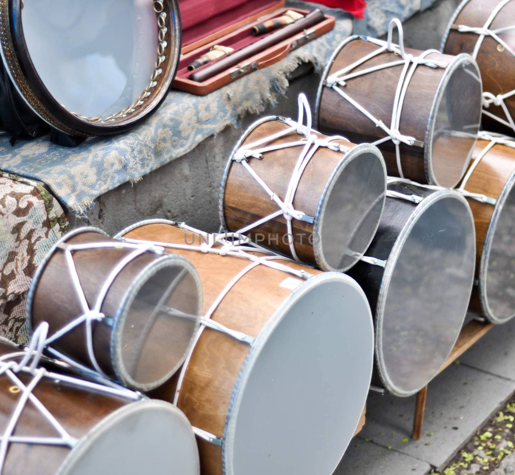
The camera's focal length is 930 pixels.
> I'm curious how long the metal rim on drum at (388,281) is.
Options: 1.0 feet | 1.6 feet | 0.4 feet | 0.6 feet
1.0 feet
